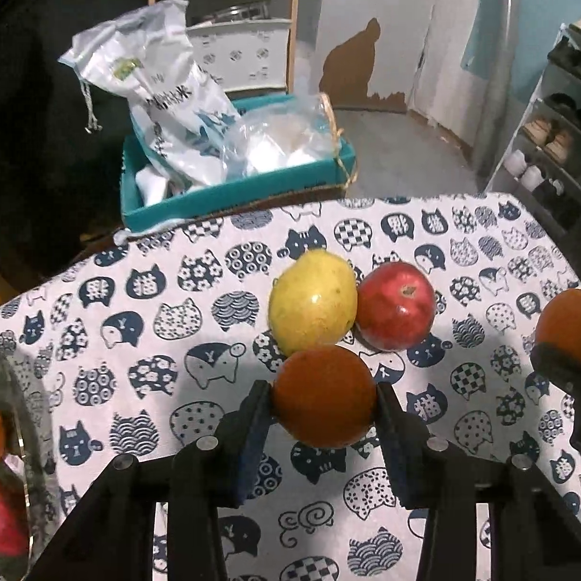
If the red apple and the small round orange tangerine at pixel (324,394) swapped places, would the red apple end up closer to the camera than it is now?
yes
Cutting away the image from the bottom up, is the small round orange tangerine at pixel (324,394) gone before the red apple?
yes
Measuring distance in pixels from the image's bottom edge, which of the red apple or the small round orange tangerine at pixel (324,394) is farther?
the red apple
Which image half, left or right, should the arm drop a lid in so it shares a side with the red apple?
right
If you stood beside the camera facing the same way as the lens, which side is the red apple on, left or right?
right
